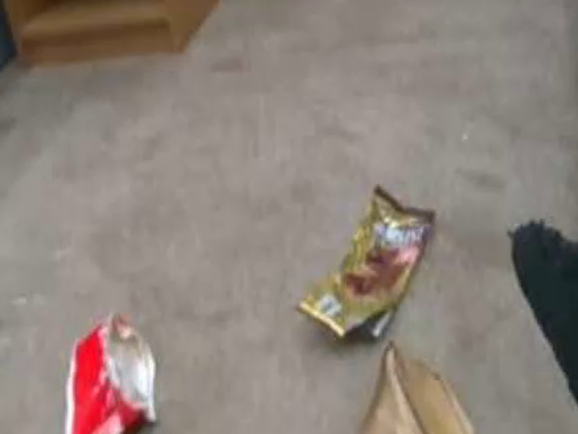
The distance from the camera to pixel 562,127 is 89 centimetres.
The distance from the camera to pixel 270,12 is 134 centimetres.
The distance from the camera to pixel 191,9 is 133 centimetres.
The distance from the camera to pixel 369,179 is 87 centimetres.
